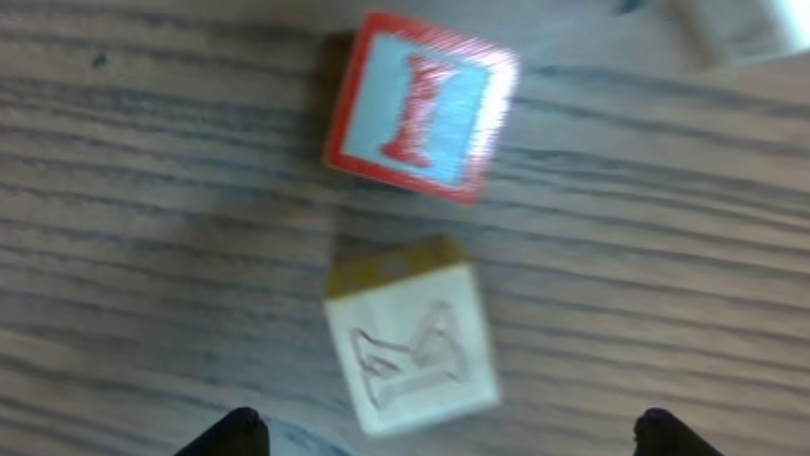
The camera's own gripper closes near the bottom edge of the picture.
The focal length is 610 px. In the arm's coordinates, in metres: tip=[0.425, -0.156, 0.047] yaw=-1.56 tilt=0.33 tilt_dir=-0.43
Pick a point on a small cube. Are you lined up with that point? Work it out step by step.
Small cube: at (405, 309)
Where the gripper would land: (418, 381)
Gap right in the image ~ -0.002 m
Gap up in the image ~ 0.014 m
Image right, in the arm's axes = (cos(yaw), sin(yaw)) = (cos(-1.56), sin(-1.56)) = (0.011, -1.000)
Image up, in the arm's axes = (-sin(yaw), cos(yaw)) = (1.000, 0.011)
Move = gap right * image right + gap up * image up = -0.002 * (0.011, -1.000) + 0.014 * (1.000, 0.011) = (0.014, 0.002) m
Target = tip + move = (0.425, -0.156) + (0.014, 0.002) = (0.439, -0.154) m
Distance to move = sqrt(0.014**2 + 0.002**2) = 0.014 m
Lined up (within 0.02 m)? 0.014 < 0.02, so yes
